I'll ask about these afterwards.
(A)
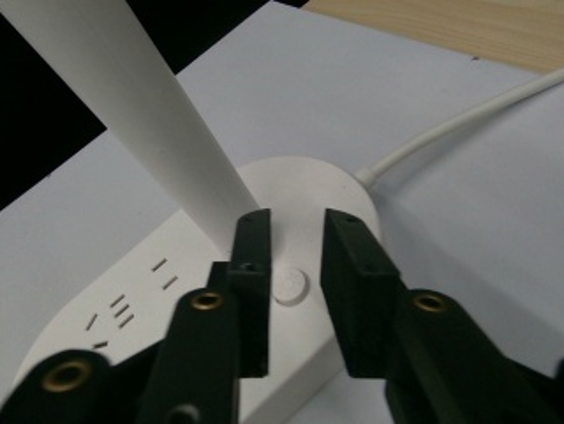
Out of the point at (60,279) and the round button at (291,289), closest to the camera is the round button at (291,289).
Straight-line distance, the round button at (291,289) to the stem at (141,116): 81 mm.
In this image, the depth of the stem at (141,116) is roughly 93 mm.
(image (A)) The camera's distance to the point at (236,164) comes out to 243 mm.
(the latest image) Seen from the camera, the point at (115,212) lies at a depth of 257 mm.
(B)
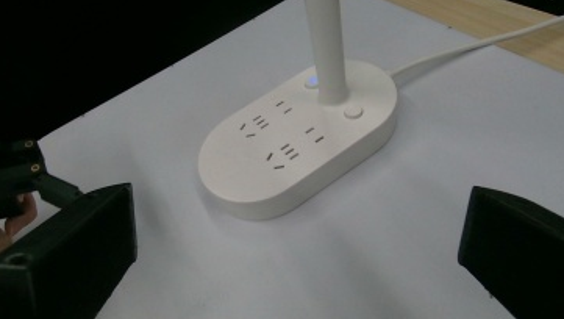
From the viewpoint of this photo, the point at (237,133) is 291 mm away.
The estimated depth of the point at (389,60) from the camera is 354 mm.
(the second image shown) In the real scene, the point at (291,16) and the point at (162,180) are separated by 275 mm, point to point.
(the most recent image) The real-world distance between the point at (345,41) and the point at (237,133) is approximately 185 mm.
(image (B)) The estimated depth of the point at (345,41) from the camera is 390 mm.
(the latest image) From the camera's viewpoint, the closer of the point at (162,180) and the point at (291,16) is the point at (162,180).
